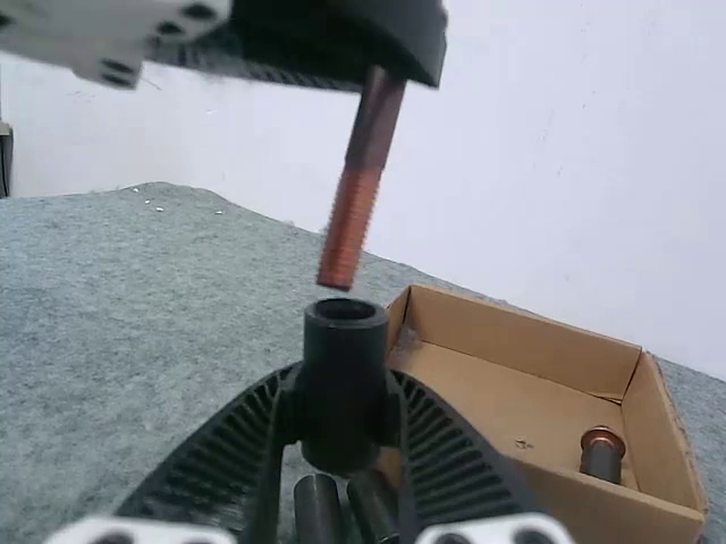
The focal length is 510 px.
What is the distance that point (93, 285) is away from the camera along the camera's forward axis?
385 millimetres

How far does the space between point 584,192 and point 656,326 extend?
0.426 feet

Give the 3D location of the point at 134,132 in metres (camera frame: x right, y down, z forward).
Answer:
(-0.296, -0.180, 0.686)

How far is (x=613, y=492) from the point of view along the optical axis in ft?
0.675

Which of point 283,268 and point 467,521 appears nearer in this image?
point 467,521

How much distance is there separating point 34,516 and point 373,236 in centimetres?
41.5

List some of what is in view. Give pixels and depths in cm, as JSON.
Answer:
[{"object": "bolt", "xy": [357, 183], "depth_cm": 10.9}, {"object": "matte black sleeve", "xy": [343, 367], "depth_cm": 10.5}]

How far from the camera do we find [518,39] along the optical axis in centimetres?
44.1

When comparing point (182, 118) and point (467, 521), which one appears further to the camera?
point (182, 118)

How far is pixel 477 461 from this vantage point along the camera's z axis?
0.087 m

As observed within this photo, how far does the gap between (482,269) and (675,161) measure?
0.184 metres

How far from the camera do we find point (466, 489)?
82 millimetres

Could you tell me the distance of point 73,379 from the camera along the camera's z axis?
27.8 cm

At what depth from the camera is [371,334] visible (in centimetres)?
10.5

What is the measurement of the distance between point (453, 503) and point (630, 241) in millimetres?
421

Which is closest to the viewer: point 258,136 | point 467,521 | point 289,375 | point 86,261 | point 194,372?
point 467,521

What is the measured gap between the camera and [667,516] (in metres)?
0.200

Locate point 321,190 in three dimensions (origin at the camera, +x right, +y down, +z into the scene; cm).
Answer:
(-4.0, -8.5, 56.7)
